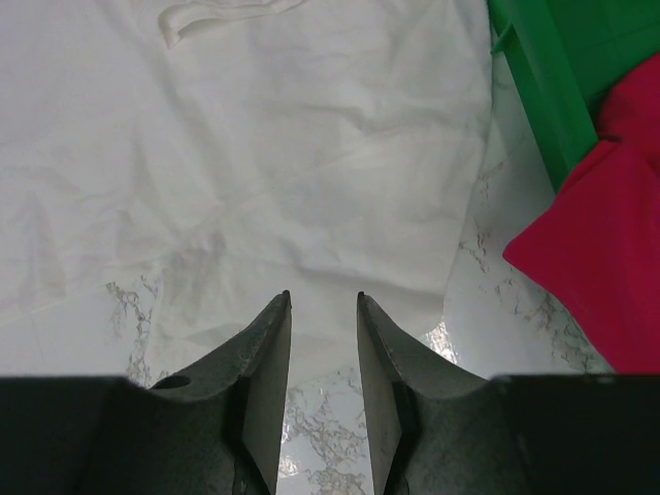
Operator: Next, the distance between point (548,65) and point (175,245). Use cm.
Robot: 22.3 cm.
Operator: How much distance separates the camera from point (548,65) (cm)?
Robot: 17.5 cm.
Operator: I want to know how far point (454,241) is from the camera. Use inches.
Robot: 9.4 in.
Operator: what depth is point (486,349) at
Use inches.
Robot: 9.3 in.
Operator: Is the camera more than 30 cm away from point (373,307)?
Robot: Nope.
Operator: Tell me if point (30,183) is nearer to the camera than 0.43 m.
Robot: Yep.
